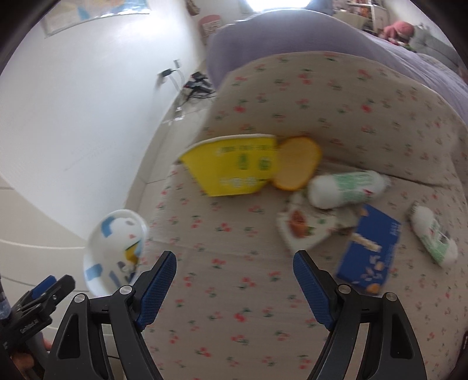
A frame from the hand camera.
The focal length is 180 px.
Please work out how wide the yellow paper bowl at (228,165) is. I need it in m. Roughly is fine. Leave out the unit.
0.07

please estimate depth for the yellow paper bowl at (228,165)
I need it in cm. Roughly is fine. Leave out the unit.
21

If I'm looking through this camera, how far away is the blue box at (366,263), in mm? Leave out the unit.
138

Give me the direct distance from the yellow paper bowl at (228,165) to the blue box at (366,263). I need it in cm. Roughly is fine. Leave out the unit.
19

